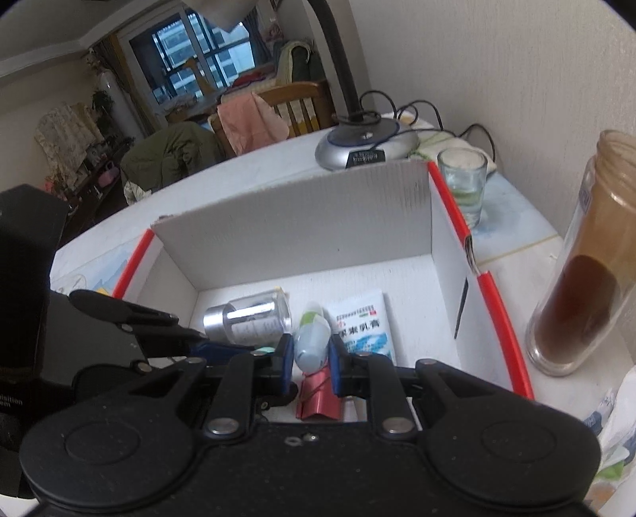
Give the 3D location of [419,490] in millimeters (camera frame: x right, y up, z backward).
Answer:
(18, -37, -38)

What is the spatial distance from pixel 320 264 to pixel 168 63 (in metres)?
5.108

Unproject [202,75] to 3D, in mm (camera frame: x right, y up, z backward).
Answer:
(-1683, 2993, -3560)

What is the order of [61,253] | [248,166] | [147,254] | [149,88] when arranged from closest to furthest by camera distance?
[147,254] → [248,166] → [61,253] → [149,88]

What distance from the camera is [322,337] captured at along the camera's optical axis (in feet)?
0.444

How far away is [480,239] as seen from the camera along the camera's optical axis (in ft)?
0.925

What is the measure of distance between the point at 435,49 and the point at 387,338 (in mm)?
578

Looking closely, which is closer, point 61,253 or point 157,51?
point 61,253

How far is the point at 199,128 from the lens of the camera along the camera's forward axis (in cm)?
109.8

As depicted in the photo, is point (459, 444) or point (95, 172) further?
point (95, 172)

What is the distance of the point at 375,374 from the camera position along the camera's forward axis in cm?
8.5

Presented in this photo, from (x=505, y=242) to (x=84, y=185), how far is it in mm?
3983

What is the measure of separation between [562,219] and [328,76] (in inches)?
74.15

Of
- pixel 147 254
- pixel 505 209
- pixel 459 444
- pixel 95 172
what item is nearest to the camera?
pixel 459 444

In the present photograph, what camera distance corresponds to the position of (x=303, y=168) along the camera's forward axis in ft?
1.601

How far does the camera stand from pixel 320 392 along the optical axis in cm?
20.0

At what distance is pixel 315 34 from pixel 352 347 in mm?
2014

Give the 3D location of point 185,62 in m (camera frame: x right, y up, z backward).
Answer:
(-2.024, 3.321, -3.490)

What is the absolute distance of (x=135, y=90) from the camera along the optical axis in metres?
3.424

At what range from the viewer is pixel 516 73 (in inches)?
10.54

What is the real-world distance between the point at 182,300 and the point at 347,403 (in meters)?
0.212

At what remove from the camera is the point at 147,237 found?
26.8 centimetres

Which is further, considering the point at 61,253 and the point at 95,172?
the point at 95,172
